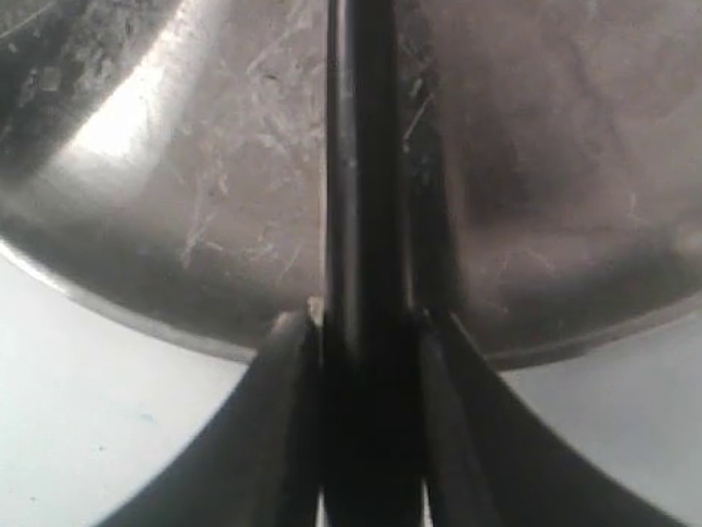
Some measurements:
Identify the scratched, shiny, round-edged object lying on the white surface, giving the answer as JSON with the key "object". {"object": "metal dish or pan"}
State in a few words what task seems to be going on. Holding a dark rod over a metal dish
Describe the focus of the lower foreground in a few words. Blurry and out of focus
From the camera's viewpoint, is the spot at (362, 187) closer in than pixel (445, 23)? Answer yes or no. Yes.
